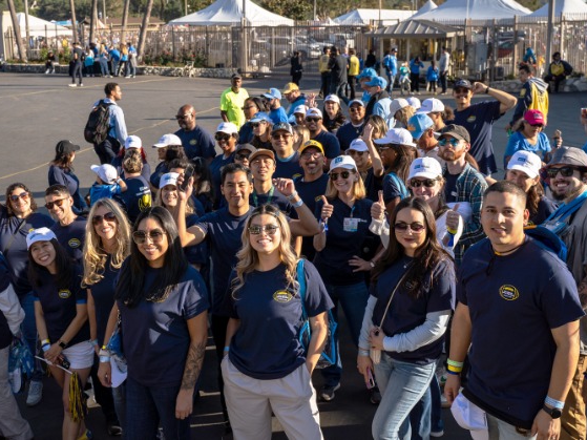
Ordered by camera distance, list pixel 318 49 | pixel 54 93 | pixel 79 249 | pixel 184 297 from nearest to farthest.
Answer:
pixel 184 297, pixel 79 249, pixel 54 93, pixel 318 49

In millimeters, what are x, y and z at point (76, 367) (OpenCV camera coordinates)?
(-1590, 1077, 5429)

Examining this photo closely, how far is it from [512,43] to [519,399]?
1078 inches

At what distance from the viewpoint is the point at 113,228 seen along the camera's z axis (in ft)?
17.3

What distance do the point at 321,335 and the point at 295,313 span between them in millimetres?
242

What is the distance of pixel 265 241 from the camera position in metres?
4.46

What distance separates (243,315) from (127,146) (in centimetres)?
400

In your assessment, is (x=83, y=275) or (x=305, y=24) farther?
(x=305, y=24)

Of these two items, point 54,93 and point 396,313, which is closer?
point 396,313

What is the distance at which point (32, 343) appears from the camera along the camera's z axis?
6.23 metres

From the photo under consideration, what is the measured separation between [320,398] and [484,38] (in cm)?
2601

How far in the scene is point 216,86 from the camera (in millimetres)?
31562

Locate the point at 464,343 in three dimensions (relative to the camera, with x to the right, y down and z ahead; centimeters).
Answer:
(94, 68, 421)

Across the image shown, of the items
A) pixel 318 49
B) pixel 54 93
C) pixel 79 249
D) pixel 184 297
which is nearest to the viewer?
pixel 184 297

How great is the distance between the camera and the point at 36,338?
20.3 ft

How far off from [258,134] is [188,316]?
4866 millimetres

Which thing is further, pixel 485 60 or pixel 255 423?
pixel 485 60

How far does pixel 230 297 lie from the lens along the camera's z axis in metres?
4.73

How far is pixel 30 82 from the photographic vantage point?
34.4 meters

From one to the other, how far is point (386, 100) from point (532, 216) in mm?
5639

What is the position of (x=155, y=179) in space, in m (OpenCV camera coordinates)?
(-1.43, -0.43, 7.79)

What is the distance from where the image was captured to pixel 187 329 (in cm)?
469

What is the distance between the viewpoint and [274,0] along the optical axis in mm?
59400
